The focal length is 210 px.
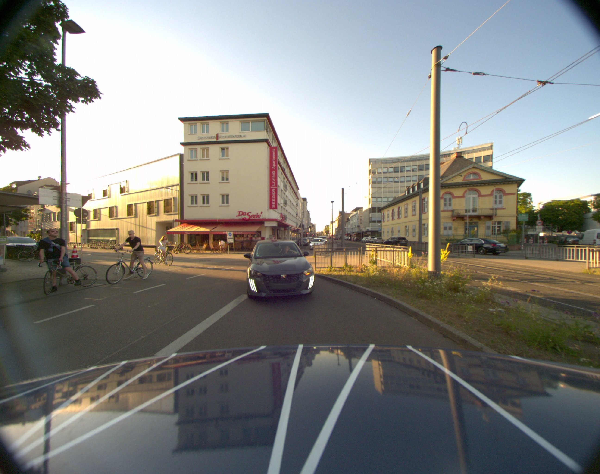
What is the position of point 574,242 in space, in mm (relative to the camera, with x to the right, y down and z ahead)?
(38531, 452, 29694)

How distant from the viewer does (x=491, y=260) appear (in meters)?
13.4

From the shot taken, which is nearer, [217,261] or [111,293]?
[111,293]

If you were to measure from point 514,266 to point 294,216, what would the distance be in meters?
46.0

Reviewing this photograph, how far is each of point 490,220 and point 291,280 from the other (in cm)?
3550

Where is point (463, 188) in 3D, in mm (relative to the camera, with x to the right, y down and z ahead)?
(22916, -7201, 29705)

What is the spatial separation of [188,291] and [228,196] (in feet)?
68.3

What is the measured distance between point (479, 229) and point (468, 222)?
2220 mm

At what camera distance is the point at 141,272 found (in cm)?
793

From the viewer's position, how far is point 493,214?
1116 inches

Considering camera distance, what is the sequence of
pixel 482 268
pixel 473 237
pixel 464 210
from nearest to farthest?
pixel 482 268 → pixel 473 237 → pixel 464 210

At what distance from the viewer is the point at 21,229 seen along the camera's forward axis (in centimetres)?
5985

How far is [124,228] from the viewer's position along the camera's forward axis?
1276 inches

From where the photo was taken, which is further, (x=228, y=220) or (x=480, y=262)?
(x=228, y=220)

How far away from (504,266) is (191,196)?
96.1 feet

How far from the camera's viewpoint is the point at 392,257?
8798 millimetres

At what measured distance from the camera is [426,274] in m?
6.15

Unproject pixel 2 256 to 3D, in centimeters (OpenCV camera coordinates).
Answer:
(-1307, 76, 923)

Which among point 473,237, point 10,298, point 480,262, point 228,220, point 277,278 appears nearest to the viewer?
point 277,278

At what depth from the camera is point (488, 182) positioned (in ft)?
92.9

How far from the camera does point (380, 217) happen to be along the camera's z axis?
2716 inches

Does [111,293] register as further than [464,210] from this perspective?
No

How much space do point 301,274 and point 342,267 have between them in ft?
18.5
